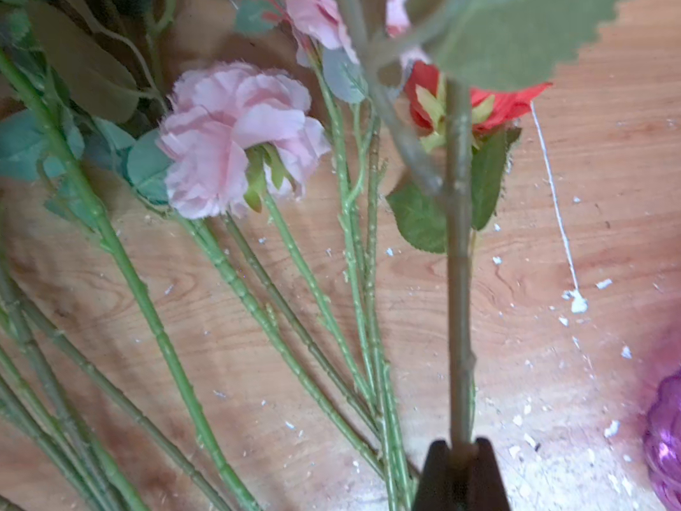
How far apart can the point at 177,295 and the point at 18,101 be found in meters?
0.12

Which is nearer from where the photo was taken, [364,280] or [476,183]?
[476,183]

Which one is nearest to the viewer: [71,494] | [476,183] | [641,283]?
[476,183]

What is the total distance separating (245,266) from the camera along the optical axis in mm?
257

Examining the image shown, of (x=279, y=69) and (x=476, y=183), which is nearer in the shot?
(x=476, y=183)

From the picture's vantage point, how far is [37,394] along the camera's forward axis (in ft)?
0.87

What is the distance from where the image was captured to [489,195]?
7.73 inches

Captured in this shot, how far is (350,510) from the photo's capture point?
25.5 centimetres

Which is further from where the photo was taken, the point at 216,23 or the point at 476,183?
the point at 216,23

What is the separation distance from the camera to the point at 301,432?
0.842 ft

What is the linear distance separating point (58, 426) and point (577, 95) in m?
0.33

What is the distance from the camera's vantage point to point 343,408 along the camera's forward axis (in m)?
0.25

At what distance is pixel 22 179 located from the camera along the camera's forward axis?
26.4cm

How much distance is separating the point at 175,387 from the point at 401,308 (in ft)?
0.41

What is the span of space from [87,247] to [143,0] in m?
0.12

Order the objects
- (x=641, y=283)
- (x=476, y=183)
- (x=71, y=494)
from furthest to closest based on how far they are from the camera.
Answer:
1. (x=71, y=494)
2. (x=641, y=283)
3. (x=476, y=183)

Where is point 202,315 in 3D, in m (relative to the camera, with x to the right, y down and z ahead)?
(-0.068, 0.028, 0.259)

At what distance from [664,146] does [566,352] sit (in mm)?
141

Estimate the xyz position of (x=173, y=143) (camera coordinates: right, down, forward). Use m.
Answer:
(-0.067, -0.046, 0.203)

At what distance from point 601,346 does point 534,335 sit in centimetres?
4.5

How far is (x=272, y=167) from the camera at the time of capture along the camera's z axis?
218 millimetres

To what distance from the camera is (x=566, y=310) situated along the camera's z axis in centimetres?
24.1

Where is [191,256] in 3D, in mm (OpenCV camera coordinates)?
(-75, -1, 259)
